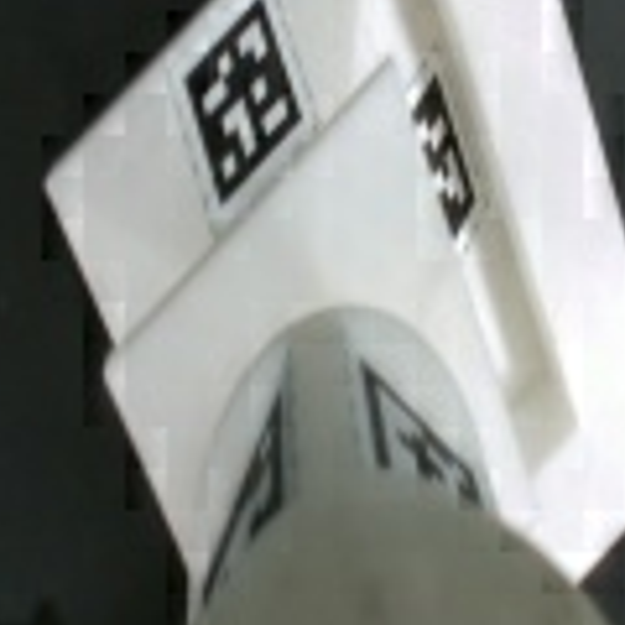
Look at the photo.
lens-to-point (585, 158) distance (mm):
172
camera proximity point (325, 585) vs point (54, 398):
point (325, 585)
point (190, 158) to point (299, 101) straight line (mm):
25
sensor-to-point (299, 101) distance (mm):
172
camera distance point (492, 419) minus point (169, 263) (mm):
-35
